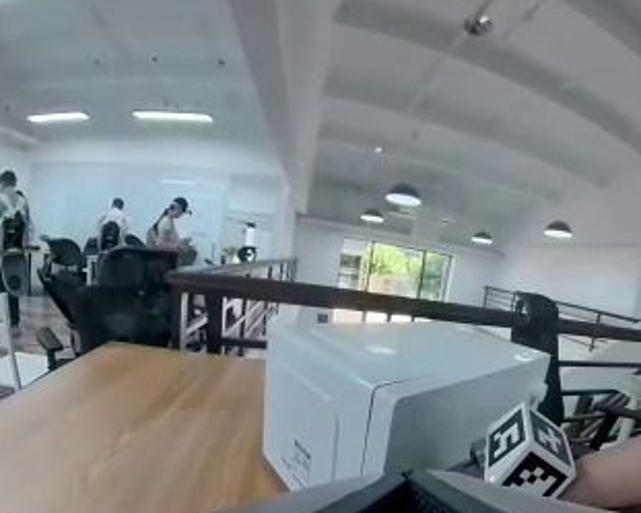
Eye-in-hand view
Depth to the surface at (462,137), please. Answer in m.
4.45 metres
the depth at the surface at (388,27) (m)?
2.93 metres
Does the surface at (475,343) lie beyond 0.9 metres of the camera?
no
camera to the surface at (522,483) distance pls
Answer in m.
0.18 metres
Which would the camera see as farther away: the surface at (479,52) or the surface at (425,231)?
the surface at (425,231)
